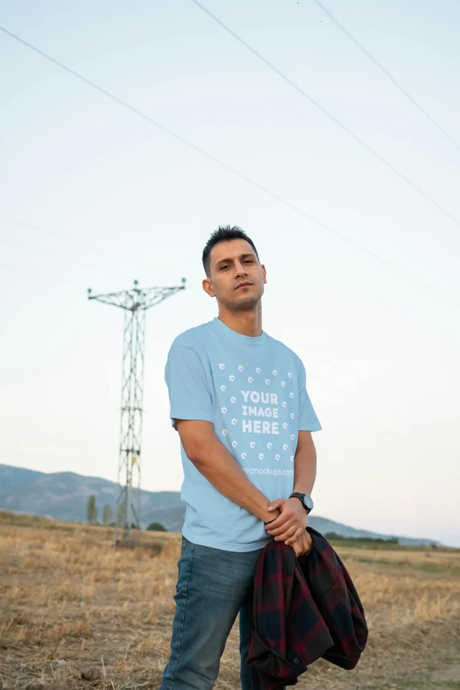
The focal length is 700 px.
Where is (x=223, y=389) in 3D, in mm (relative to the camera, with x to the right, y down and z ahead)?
(-29, 187, 2936)

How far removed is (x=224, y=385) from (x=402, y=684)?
12.7 feet

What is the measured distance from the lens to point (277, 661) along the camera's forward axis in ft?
8.54

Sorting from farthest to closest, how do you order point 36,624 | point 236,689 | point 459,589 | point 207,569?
point 459,589 > point 36,624 > point 236,689 > point 207,569

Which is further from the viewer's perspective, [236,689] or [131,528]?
[131,528]

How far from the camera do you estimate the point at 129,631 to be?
654 centimetres

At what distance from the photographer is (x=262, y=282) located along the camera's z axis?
3270 millimetres

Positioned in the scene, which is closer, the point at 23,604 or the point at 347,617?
the point at 347,617

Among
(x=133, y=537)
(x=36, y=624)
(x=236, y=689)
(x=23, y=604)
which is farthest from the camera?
(x=133, y=537)

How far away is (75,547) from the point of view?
18672mm

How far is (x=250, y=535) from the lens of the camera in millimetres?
2766

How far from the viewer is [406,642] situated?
696 centimetres

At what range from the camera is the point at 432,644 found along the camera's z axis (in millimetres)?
7152

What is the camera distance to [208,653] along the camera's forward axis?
2.66 metres

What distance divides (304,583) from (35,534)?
2227 centimetres

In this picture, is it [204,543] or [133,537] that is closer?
[204,543]

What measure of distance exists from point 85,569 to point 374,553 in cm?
2661

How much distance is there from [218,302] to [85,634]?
4.12 metres

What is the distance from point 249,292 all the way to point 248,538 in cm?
107

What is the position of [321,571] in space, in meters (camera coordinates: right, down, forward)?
(0.37, 0.91, 2.80)

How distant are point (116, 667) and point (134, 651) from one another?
61cm

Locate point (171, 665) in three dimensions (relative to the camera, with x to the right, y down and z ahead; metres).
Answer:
(-0.22, 1.22, 2.66)

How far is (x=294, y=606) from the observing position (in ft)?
8.88
